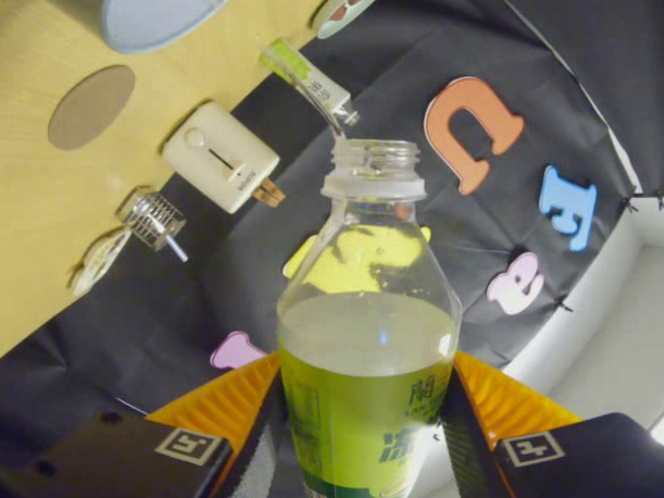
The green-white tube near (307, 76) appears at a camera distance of 51 cm.
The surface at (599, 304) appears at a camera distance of 129 cm.
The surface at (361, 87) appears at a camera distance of 76 cm.
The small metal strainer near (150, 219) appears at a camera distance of 55 cm.
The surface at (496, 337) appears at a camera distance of 116 cm.
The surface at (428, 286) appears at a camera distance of 11 cm.
